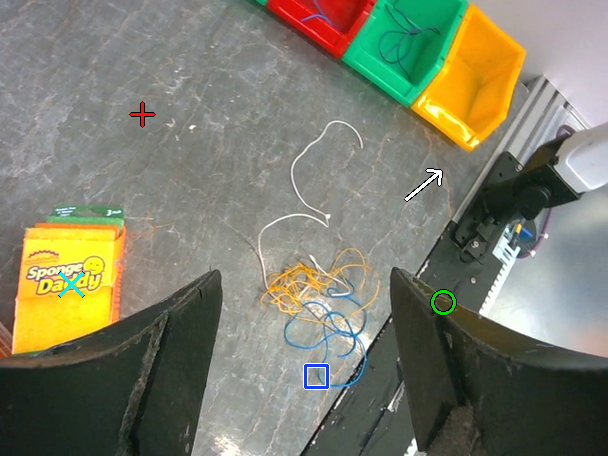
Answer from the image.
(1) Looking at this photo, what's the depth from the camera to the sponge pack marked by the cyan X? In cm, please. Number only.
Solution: 32.4
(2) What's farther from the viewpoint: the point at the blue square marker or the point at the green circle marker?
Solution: point at the blue square marker
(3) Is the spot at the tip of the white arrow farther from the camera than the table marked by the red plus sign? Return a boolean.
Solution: true
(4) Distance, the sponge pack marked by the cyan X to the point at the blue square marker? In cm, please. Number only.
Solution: 28.4
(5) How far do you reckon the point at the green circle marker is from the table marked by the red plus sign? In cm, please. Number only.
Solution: 43.5
